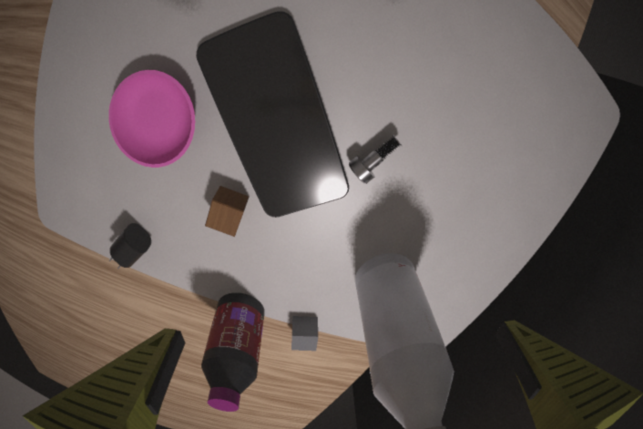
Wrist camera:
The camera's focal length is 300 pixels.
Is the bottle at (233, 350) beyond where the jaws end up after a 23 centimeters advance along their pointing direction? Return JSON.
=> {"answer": false}
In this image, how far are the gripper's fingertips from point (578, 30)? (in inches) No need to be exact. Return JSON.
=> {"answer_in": 14}
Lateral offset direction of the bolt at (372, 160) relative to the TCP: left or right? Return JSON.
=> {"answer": "right"}
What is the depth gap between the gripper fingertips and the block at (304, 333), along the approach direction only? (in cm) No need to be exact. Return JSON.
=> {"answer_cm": 17}
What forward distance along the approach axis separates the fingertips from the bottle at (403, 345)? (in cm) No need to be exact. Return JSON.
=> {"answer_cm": 8}
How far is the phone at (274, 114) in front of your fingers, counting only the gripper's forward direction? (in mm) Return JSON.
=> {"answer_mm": 168}
